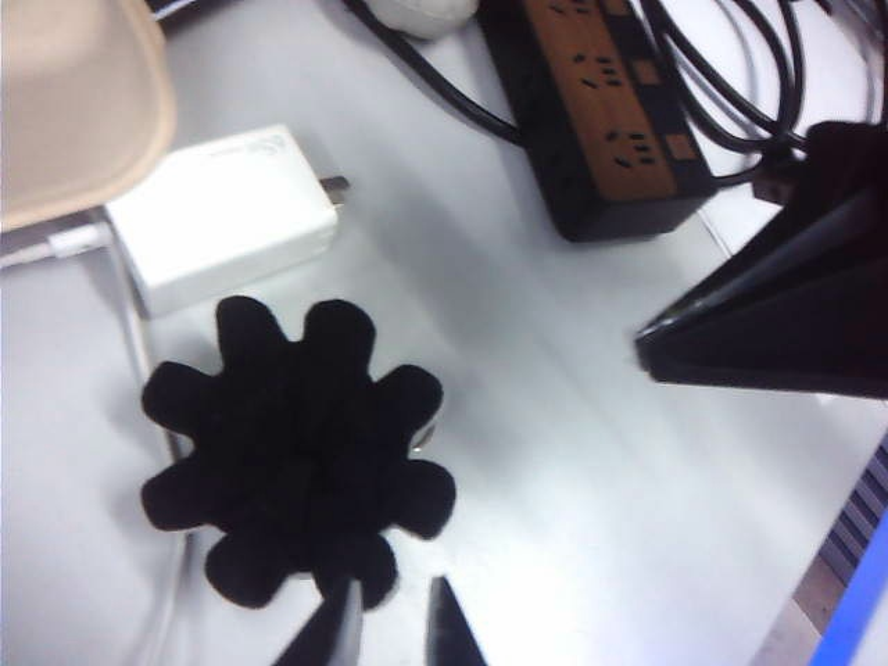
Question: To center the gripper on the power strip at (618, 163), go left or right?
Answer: Right

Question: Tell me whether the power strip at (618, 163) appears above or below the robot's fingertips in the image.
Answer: Above

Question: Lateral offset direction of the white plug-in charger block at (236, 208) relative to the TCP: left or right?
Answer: Left

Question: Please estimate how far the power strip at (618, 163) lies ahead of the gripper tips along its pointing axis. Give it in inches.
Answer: About 8.2 in

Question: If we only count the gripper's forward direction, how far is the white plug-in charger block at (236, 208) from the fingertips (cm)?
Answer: About 13.7 cm

